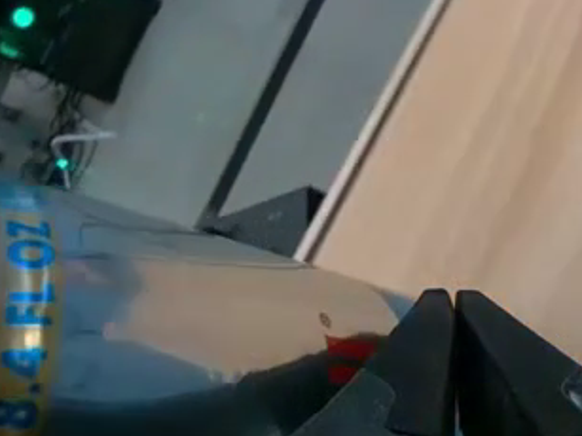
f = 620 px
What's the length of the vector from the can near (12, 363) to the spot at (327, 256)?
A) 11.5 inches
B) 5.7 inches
B
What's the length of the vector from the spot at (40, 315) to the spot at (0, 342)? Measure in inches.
0.2 inches.
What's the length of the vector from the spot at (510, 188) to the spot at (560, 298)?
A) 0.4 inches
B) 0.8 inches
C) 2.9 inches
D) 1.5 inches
D
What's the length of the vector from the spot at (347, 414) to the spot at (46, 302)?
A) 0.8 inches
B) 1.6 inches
B
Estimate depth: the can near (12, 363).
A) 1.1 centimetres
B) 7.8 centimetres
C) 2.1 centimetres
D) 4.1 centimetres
B
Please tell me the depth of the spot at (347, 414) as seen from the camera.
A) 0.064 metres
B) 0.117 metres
A
